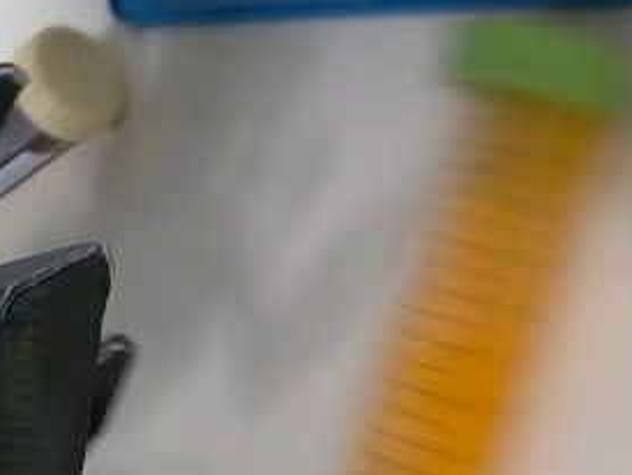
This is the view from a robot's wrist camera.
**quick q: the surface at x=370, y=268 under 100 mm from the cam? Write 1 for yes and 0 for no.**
0

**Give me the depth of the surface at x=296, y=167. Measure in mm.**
Depth: 223 mm.

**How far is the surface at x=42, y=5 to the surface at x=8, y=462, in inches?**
~10.4 in

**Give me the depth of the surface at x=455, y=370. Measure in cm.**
That's 17.4 cm.

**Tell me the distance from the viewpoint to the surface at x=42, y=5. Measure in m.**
Approximately 0.310 m.

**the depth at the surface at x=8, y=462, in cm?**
It's 7.4 cm away.

